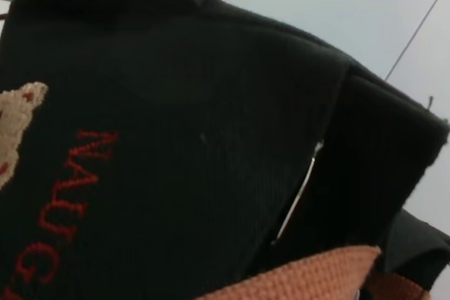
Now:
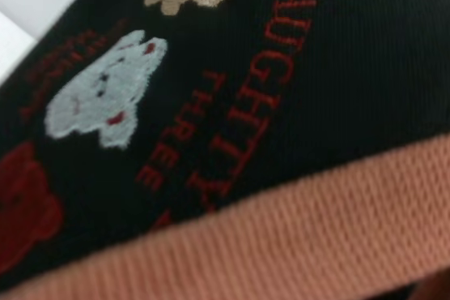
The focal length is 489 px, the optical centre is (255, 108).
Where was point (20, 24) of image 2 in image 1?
out of view
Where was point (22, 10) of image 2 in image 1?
out of view
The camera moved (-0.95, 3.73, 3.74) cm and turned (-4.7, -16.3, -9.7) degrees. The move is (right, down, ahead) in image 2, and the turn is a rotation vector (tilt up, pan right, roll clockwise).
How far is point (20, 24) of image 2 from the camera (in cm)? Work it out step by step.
Same point in image 1: out of view, so can't triangulate
Estimated depth ≈ 71.5 cm
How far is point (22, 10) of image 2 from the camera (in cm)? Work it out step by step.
Same point in image 1: out of view, so can't triangulate
Estimated depth ≈ 70.8 cm
